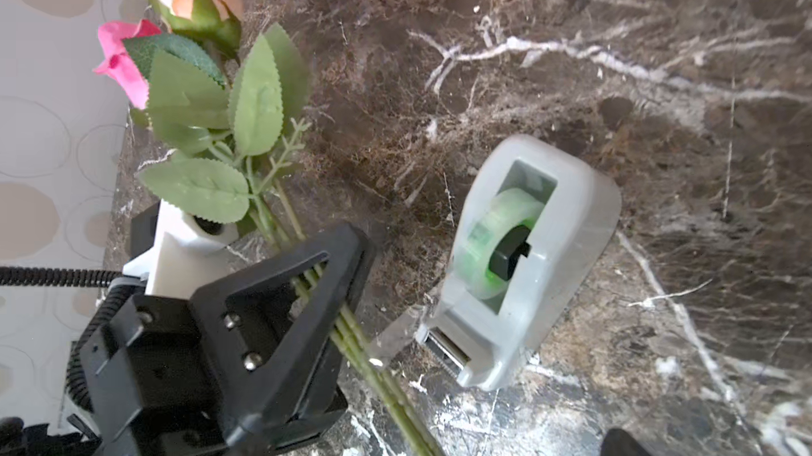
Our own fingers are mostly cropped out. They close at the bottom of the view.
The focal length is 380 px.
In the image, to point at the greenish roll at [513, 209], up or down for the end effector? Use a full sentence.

To line up on the greenish roll at [513, 209], the camera view shows the gripper should go up.

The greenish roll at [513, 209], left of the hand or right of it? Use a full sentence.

Horizontally, the greenish roll at [513, 209] is offset from the gripper to the right.

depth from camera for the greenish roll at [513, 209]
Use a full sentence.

The greenish roll at [513, 209] appears at a camera distance of 0.162 metres.

